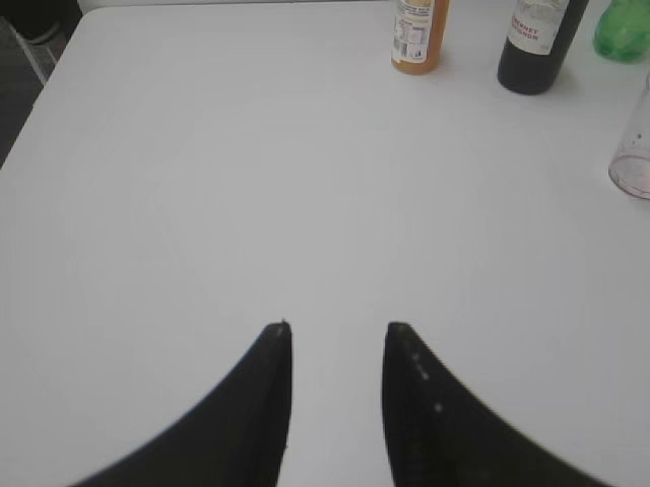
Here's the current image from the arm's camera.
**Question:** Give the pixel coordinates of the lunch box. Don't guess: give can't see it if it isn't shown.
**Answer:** can't see it

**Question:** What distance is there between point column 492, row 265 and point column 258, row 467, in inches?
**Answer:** 13.3

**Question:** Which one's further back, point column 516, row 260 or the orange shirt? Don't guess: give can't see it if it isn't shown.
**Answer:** can't see it

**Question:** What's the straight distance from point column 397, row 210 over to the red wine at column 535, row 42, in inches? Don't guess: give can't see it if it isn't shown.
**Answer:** 8.3

